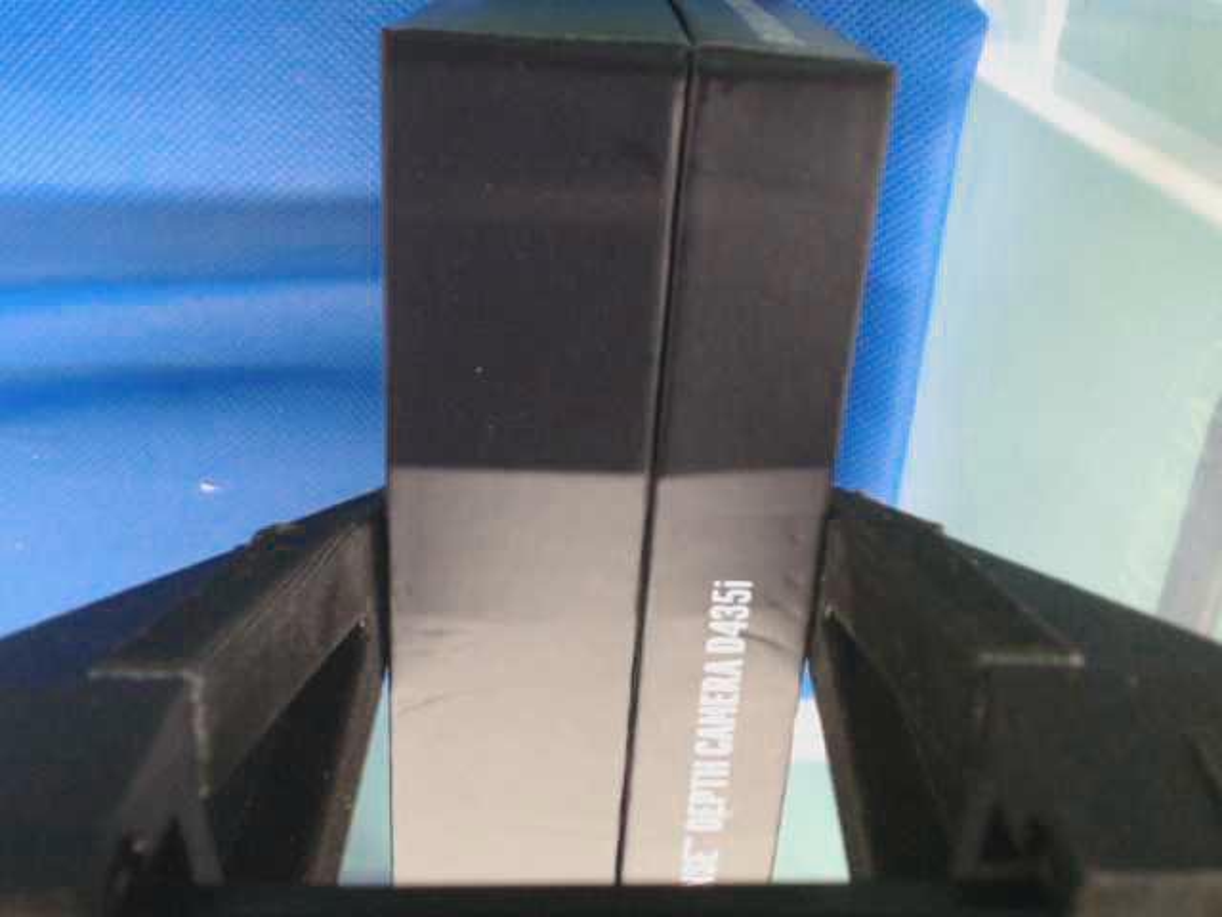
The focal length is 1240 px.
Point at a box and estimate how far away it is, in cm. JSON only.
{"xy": [632, 459], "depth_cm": 14.1}
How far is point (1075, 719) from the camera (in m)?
0.086
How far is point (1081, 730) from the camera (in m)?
0.084
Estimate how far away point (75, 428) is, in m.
0.240
